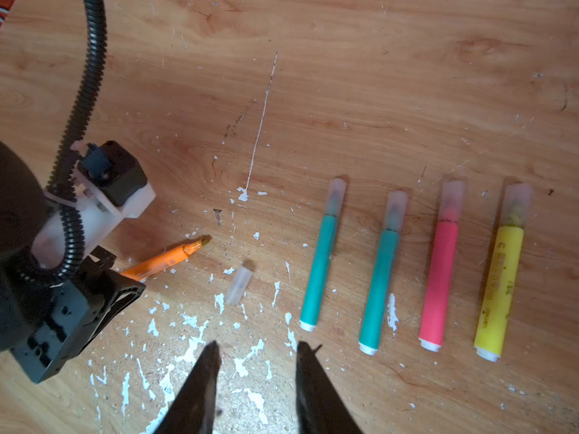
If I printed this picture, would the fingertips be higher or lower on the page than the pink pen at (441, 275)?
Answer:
In the picture, the fingertips appear lower than the pink pen at (441, 275).
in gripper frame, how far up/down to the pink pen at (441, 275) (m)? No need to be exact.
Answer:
The gripper's vertical error to the pink pen at (441, 275), expressed in its own frame, is 0.04 metres down.
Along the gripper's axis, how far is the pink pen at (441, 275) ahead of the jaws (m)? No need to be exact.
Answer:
Approx. 0.10 metres.
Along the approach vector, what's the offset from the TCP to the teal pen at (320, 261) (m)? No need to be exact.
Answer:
0.12 metres or so.
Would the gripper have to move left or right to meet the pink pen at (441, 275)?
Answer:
right
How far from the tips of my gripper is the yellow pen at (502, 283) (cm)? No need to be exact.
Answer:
About 21 centimetres straight-line.
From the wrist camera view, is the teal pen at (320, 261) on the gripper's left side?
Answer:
Nope
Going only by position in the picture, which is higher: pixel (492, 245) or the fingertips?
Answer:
Pixel (492, 245) is higher in the picture.
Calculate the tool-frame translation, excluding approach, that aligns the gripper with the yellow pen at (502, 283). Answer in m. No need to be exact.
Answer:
The gripper should go 0.19 metres right and 0.04 metres down.
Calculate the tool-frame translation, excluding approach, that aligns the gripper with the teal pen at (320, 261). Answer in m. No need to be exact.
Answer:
The in-plane displacement from the gripper axis to the teal pen at (320, 261) amounts to 0.06 metres right and 0.05 metres down.
